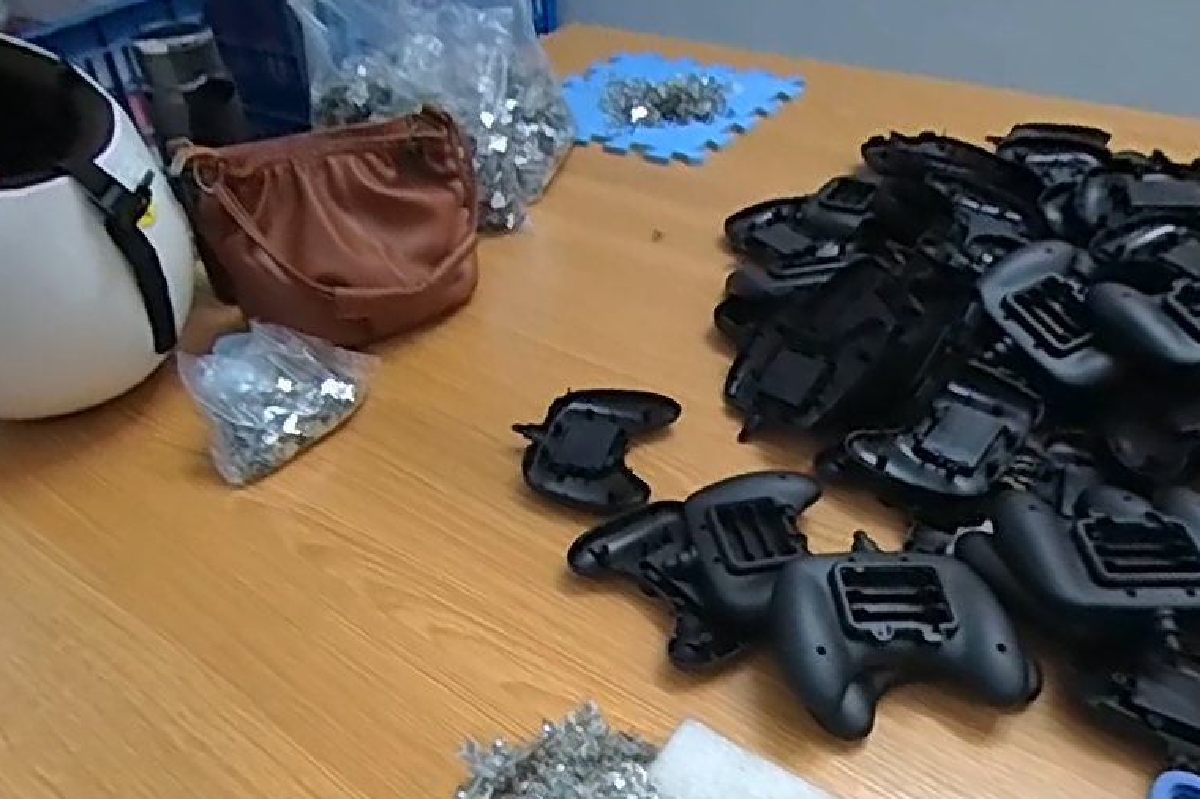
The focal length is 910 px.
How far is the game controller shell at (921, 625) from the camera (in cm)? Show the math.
Endpoints: (771, 644), (1022, 645)
True size ~ 13.3 cm
Size in the image = sqrt((1022 - 771)**2 + (645 - 644)**2) = 251 px
Depth = focal length * true size / size in the image = 910 * 13.3 / 251 = 48.2 cm
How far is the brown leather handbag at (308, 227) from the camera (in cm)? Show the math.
Endpoints: (191, 219), (479, 221)
True size ~ 23.8 cm
Size in the image = sqrt((479 - 191)**2 + (221 - 219)**2) = 288 px
Depth = focal length * true size / size in the image = 910 * 23.8 / 288 = 75.2 cm
